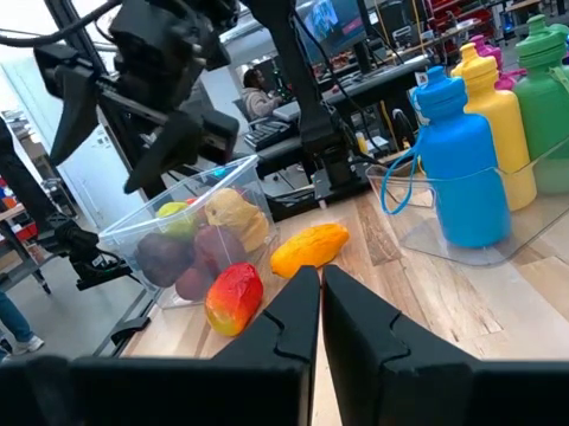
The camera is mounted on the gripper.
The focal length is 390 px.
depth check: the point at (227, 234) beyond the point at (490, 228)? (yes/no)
Yes.
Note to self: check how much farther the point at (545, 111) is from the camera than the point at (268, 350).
13.9 inches.
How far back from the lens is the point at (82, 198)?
163.2 inches.
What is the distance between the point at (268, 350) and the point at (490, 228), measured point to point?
16.1 inches.
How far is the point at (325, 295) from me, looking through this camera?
3.6 inches.
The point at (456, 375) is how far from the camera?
1.5 inches.
